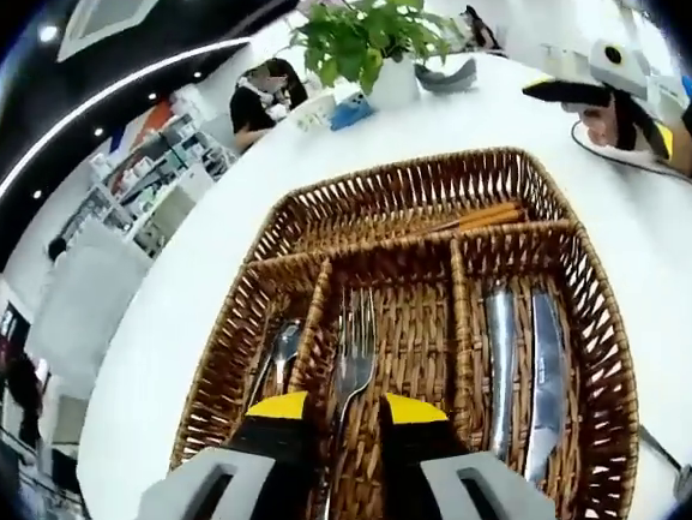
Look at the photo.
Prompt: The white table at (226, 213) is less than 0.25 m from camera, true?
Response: no

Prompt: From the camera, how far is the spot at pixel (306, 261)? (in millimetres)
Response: ~177 mm

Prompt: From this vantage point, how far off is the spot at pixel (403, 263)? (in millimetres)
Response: ~161 mm

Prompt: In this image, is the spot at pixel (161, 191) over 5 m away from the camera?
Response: no

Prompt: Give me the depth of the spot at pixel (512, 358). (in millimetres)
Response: ~114 mm

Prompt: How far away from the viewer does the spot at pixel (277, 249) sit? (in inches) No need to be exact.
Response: ~9 in

